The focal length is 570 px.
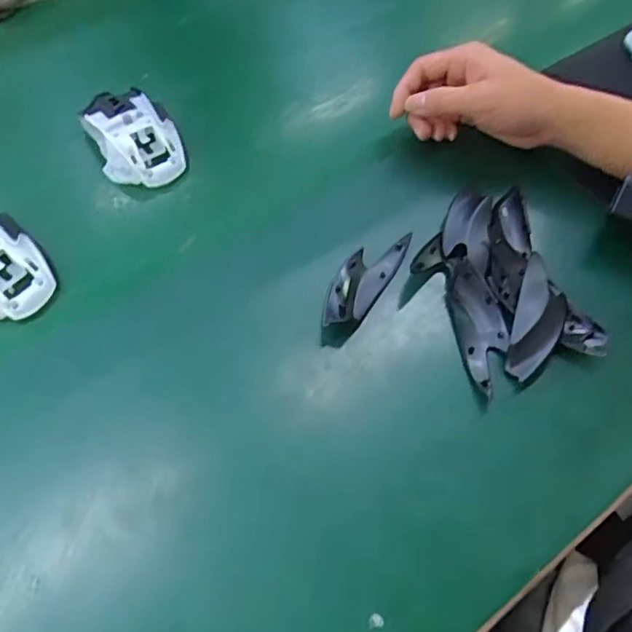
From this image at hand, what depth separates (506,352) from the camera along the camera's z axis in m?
0.384

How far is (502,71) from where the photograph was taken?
44.0 centimetres

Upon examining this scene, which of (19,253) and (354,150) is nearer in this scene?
(19,253)

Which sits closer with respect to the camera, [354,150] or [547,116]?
[547,116]

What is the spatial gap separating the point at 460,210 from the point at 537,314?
10.8 cm

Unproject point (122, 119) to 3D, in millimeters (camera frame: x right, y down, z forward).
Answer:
(-153, -155, 454)

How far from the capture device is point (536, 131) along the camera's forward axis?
46.4cm

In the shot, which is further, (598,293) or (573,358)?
(598,293)

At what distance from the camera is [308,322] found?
522 mm

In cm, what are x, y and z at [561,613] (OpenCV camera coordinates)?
(17.0, 20.6, 39.7)

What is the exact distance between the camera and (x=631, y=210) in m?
0.418

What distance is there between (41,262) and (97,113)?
13.6cm

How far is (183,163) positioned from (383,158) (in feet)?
0.594

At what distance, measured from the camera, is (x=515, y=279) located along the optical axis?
1.359 feet

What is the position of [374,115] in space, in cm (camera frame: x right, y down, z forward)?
(10.9, -37.4, 107.0)

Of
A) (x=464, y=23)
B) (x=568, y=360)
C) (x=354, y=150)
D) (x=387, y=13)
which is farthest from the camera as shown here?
(x=354, y=150)

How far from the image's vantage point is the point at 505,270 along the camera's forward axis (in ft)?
1.368

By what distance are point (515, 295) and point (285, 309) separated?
0.201m

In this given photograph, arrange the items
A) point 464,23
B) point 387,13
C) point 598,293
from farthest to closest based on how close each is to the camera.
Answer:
point 464,23 → point 387,13 → point 598,293

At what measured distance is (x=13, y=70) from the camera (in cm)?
71.3

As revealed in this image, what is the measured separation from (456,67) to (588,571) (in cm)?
40.2

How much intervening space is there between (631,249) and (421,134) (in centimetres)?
19.0

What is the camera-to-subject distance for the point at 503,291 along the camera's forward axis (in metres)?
0.409
